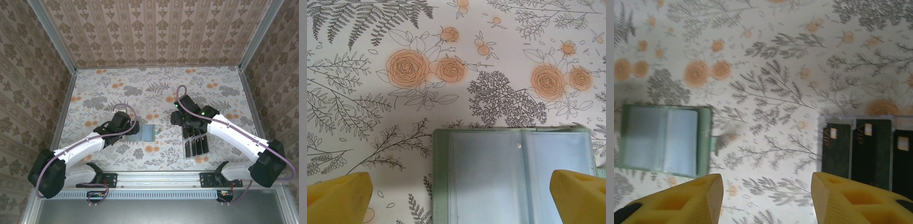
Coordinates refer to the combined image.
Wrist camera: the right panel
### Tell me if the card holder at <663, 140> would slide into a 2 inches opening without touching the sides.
no

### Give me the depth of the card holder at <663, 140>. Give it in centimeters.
Close to 28.2 centimeters.

